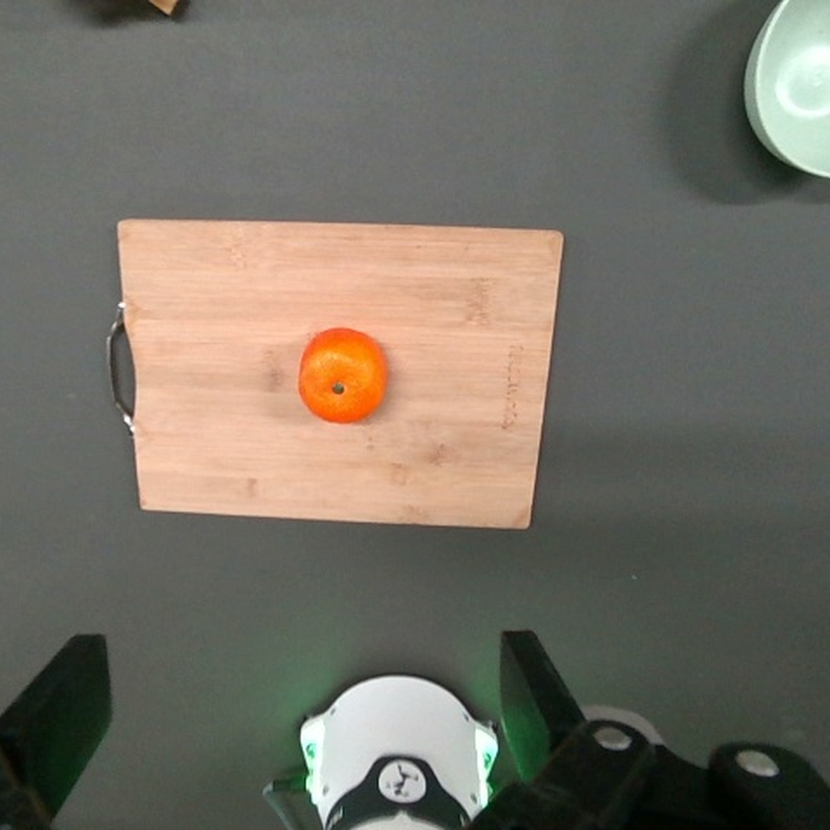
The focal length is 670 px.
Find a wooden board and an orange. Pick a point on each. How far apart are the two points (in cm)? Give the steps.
Wooden board: at (227, 298), depth ≈ 51.4 cm
Orange: at (341, 370), depth ≈ 47.0 cm
Difference in the image plane ≈ 10.6 cm
Depth difference = 51.4 − 47.0 = 4.4 cm
Total distance = √(difference in the image plane² + depth difference²) = √(10.6² + 4.4²) = 11.5 cm
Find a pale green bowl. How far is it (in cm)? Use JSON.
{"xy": [822, 64], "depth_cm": 44.7}
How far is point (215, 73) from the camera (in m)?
0.478
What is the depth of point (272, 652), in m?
0.622
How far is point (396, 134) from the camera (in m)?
0.483
